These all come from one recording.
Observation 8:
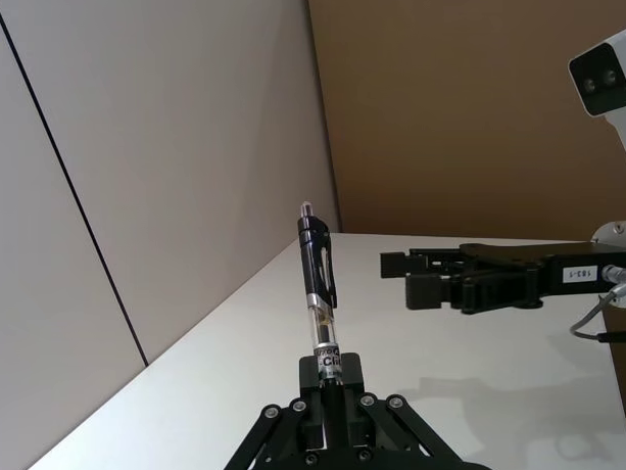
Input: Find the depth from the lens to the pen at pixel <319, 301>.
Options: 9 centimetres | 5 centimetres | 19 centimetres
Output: 19 centimetres
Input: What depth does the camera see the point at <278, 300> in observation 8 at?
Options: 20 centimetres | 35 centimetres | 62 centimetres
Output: 62 centimetres
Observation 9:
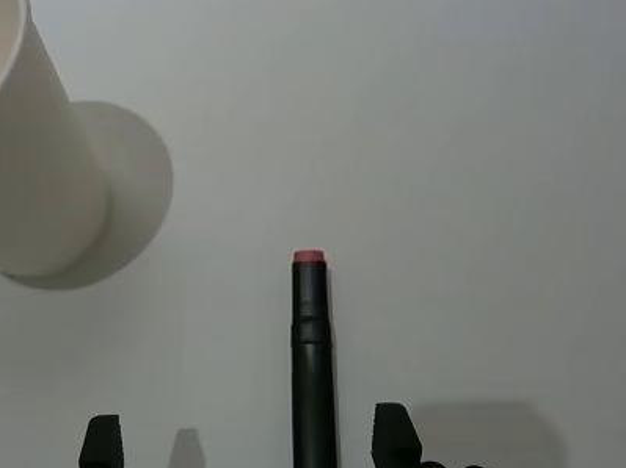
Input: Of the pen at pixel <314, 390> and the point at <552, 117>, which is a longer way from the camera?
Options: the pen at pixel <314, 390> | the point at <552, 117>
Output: the point at <552, 117>
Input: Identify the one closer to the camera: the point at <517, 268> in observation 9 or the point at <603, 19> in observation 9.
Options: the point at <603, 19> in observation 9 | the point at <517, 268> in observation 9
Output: the point at <517, 268> in observation 9
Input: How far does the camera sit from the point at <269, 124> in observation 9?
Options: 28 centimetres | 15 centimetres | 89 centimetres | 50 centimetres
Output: 28 centimetres
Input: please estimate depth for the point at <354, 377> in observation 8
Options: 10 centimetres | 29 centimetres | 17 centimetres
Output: 17 centimetres
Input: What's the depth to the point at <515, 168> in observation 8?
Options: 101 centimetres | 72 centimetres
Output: 72 centimetres
